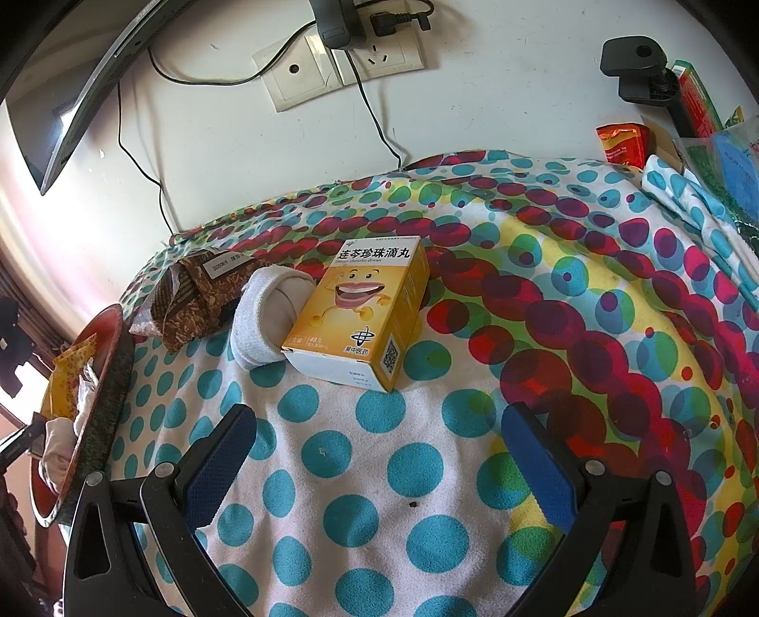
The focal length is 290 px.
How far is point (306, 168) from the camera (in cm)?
31.7
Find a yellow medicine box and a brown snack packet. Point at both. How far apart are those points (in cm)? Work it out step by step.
Yellow medicine box: pixel (351, 332), depth ≈ 12.9 cm
Brown snack packet: pixel (183, 307), depth ≈ 16.8 cm
Difference across the image ≈ 12.3 cm
Depth difference = 16.8 - 12.9 = 3.9 cm
Distance = √(difference across the image² + depth difference²) = √(12.3² + 3.9²) = 12.9 cm
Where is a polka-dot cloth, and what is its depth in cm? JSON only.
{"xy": [570, 298], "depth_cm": 13.7}
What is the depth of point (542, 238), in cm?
15.4
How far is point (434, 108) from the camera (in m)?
0.240
